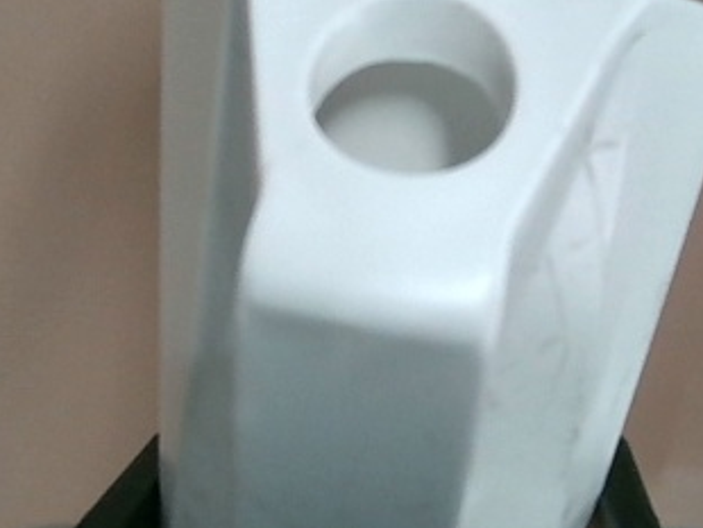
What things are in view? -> A large white object with a round opening, a plain tan-brown surface behind it, and dark pieces at the bottom edge.
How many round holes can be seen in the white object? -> One round hole.
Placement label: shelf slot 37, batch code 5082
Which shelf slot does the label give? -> The label gives shelf slot 37.
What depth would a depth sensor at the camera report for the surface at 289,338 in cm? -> Along the camera's viewing axis, the surface at 289,338 is 9 cm out.
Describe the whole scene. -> A smooth white object, which looks like molded plastic, fills most of the view, with flared sides and faint marks on its right side. Behind it is a plain brownish surface, and black parts show at the bottom on both sides. The picture is a bit blurry.
